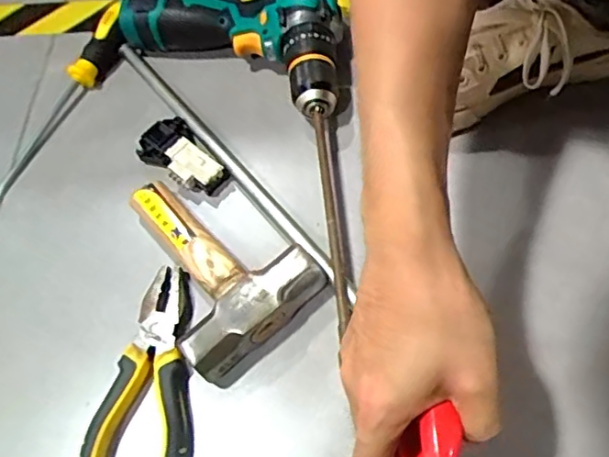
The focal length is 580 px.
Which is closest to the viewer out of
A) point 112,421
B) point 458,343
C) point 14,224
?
point 458,343

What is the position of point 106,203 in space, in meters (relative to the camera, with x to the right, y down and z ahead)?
(-0.169, -0.022, 0.510)

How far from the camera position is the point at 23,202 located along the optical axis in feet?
1.67

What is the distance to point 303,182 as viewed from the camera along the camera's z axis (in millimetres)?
513

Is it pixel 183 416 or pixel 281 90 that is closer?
pixel 183 416

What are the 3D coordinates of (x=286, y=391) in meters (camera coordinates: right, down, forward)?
(-0.012, 0.116, 0.414)

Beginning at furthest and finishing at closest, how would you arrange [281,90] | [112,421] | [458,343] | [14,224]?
[281,90]
[14,224]
[112,421]
[458,343]

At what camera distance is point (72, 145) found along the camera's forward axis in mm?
568

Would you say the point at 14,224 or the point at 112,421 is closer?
the point at 112,421

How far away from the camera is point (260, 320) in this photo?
410 mm

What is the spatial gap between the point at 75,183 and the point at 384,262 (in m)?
0.37

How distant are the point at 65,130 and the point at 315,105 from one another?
24.6cm

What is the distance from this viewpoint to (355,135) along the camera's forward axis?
1.693ft

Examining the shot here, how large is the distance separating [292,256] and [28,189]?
251mm

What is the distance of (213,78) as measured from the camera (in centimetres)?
55.7

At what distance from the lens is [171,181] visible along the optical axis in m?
0.50

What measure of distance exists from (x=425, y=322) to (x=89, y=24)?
1.722ft

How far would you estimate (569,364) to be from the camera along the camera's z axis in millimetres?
395

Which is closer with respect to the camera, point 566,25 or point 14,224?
point 566,25

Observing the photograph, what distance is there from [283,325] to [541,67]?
0.918 ft

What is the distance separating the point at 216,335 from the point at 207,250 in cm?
7.1

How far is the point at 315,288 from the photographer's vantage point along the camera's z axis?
43.2 cm

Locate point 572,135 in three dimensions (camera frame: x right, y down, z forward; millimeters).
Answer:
(232, -80, 486)
